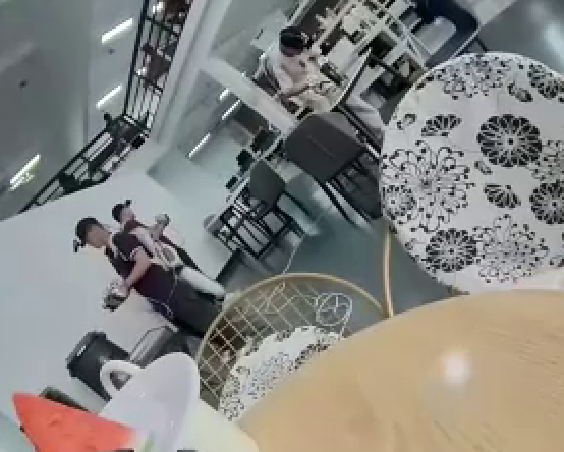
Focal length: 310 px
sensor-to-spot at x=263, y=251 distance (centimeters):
381
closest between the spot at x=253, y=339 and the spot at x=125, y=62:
spot at x=253, y=339
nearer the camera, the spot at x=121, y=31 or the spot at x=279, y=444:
spot at x=279, y=444
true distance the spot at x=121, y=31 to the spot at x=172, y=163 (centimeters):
256
